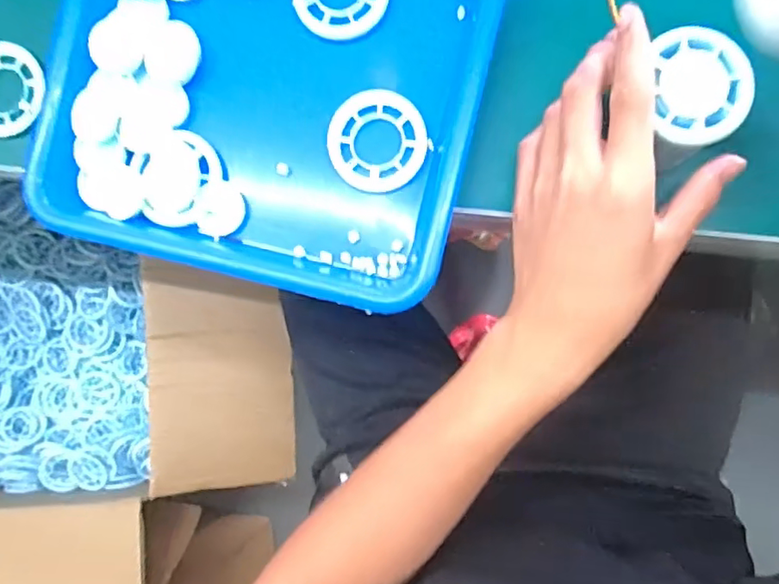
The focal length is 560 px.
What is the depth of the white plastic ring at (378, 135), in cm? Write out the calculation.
Edge pixels: (378, 89), (378, 194)
Real size ≈ 6.3 cm
Size in the image = 194 - 89 = 105 px
Depth = focal length * real size / size in the image = 560 * 6.3 / 105 = 33.6 cm
